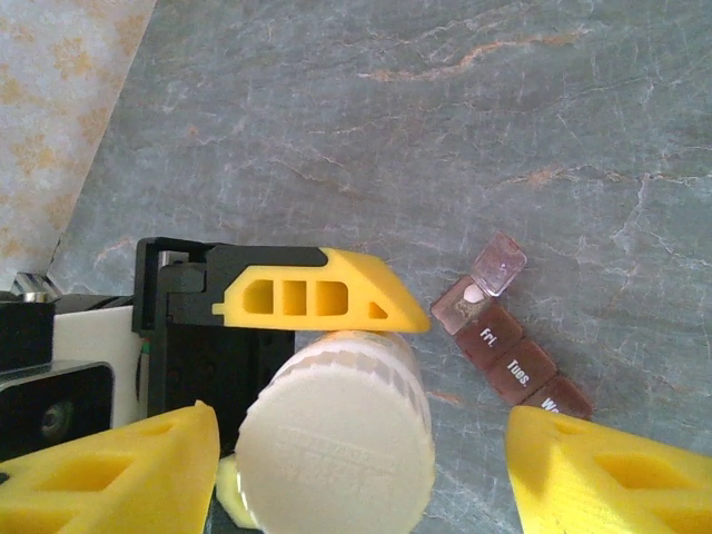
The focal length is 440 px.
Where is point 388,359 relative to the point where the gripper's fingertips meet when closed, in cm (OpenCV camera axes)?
(0.6, -1.3, 0.8)

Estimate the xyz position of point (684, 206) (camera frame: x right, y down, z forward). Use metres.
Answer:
(0.194, -0.034, 0.257)

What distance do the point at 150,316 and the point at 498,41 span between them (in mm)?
310

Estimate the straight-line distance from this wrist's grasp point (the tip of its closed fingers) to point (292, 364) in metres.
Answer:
0.021

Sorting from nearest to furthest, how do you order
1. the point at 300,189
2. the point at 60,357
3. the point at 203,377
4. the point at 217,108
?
the point at 60,357
the point at 203,377
the point at 300,189
the point at 217,108

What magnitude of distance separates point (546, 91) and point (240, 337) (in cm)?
26.8

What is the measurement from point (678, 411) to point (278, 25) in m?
0.466

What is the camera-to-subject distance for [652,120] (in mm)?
270

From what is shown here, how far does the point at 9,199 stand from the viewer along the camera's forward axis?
0.601m

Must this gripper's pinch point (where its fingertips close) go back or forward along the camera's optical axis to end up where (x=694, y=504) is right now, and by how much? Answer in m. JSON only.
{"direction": "back", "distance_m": 0.037}

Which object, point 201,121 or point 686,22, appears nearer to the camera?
point 686,22

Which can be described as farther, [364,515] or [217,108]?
[217,108]

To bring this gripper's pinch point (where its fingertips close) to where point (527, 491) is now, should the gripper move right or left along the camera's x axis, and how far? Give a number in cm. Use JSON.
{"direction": "right", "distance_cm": 3.1}

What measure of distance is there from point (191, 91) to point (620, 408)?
1.679ft

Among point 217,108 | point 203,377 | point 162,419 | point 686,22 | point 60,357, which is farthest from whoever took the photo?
point 217,108

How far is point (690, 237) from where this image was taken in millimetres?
254

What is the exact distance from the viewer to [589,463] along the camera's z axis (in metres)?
0.066

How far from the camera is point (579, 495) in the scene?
2.52 inches

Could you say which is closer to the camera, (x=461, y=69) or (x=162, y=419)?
(x=162, y=419)

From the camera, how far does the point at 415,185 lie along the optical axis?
0.346 metres

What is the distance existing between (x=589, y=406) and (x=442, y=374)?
9.8cm

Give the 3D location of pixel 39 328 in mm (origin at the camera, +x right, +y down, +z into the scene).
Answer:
(-82, 17, 110)

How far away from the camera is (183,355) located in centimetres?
15.0

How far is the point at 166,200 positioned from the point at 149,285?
383mm

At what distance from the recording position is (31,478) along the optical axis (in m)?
0.062

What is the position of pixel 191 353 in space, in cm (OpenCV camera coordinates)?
(-5.9, 3.2, 15.3)

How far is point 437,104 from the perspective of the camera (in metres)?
0.345
